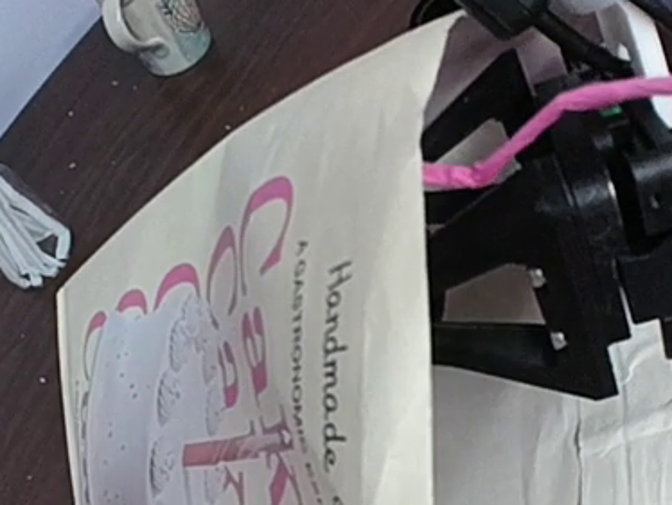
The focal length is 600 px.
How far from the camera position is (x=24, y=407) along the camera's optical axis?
431 mm

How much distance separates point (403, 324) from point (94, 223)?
1.553ft

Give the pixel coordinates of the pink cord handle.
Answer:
[601,97]

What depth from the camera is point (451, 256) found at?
14.5 cm

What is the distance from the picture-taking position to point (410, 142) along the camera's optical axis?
0.099 meters

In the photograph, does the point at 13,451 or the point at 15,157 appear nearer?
the point at 13,451

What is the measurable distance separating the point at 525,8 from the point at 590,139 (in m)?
0.035

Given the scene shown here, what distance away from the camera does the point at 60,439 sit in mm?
406

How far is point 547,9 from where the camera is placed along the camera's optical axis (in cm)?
13.4

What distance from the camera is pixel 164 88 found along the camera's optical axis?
0.581 metres

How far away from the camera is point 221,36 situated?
0.601 meters

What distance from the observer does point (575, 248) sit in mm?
125

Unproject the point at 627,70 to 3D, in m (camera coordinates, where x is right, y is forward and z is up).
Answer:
(0.076, 0.142, 0.049)

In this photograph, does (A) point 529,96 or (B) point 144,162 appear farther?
(B) point 144,162

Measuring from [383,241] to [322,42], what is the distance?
0.497 meters

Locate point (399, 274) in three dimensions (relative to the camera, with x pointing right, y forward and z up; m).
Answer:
(0.010, 0.096, -0.003)

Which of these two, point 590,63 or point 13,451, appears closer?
point 590,63

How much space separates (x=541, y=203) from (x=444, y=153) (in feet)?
0.312
